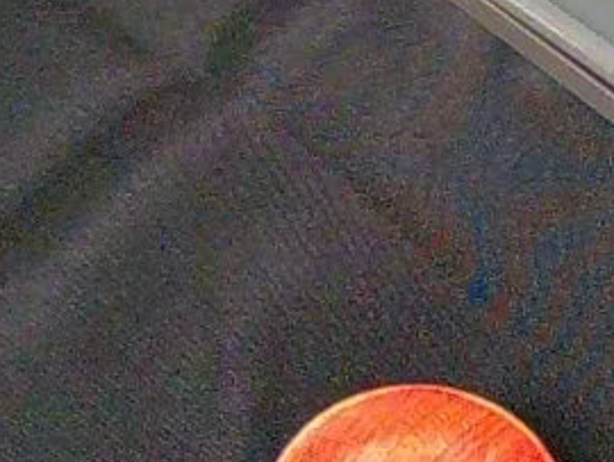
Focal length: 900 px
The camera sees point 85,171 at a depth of 9 inches.
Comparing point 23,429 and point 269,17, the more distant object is point 269,17.
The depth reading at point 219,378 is 8 inches.
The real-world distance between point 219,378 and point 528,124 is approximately 4 inches.
